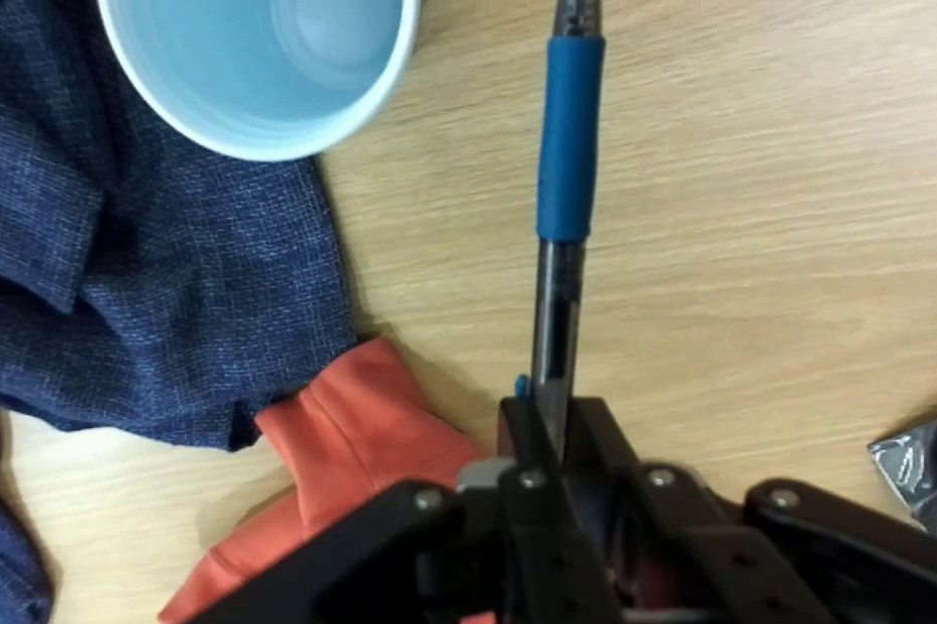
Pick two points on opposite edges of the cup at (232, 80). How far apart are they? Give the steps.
Real size ≈ 8.2 cm
Opposite edges: (131, 80), (398, 80)
Size in the image = 398 − 131 = 267 px
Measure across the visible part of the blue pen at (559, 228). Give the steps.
Real size ≈ 1.0 cm
Opposite edges: (538, 227), (590, 230)
Size in the image = √((590 − 538)² + (230 − 227)²) = 52 px
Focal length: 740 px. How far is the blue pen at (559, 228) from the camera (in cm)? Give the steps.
Depth = focal length × real size / size in the image = 740 × 1.0 / 52 = 14.2 cm
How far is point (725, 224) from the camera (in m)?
0.341
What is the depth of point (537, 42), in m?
0.321
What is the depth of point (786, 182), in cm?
33.0
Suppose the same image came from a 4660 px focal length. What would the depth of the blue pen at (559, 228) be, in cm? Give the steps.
Depth = focal length × real size / size in the image = 4660 × 1.0 / 52 = 89.6 cm
